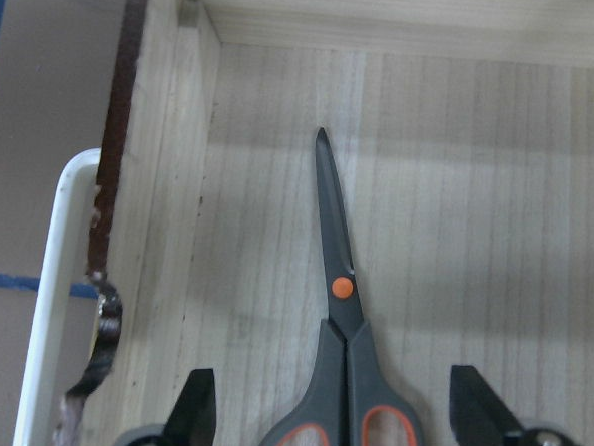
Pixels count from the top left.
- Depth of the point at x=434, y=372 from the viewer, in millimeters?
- Around 243 mm
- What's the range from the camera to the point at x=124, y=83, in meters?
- Around 0.192 m
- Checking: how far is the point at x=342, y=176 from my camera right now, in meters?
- Around 0.253 m
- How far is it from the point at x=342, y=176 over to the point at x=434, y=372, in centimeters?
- Around 11.4 cm
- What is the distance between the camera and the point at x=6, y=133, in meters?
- Around 0.351 m
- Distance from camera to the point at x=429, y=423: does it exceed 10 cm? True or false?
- True
